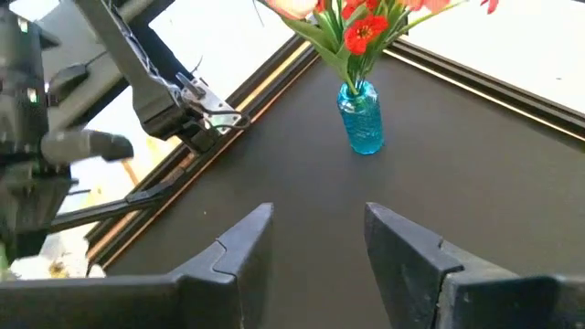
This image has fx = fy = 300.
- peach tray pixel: Not in frame
